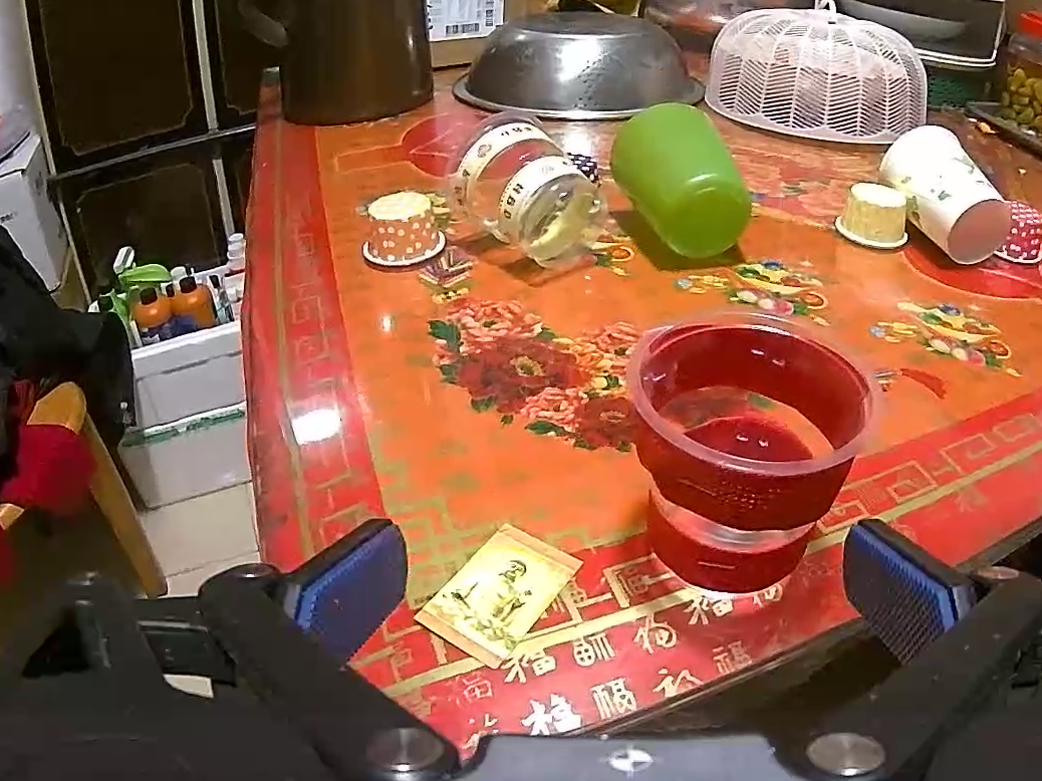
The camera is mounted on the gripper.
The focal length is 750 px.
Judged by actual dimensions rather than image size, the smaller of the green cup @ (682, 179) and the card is the card.
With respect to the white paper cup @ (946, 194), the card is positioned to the left in the frame.
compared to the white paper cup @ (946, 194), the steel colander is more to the left in this shot.
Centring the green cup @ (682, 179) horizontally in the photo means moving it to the left.
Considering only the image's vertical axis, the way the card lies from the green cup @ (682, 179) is down.
